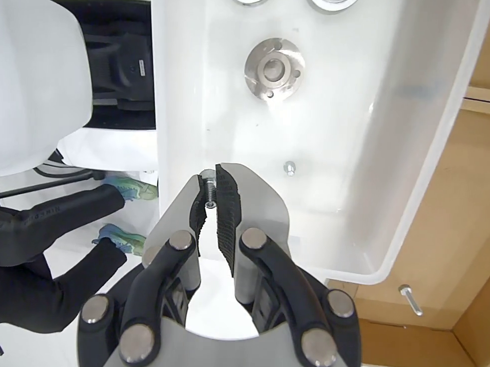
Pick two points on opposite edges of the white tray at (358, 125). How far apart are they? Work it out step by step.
Actual size ≈ 19.3 cm
Edges: (157, 104), (460, 104)
Size in the image = 460 - 157 = 303 px
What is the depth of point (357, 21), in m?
0.201
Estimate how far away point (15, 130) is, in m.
0.225
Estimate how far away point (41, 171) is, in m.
1.135
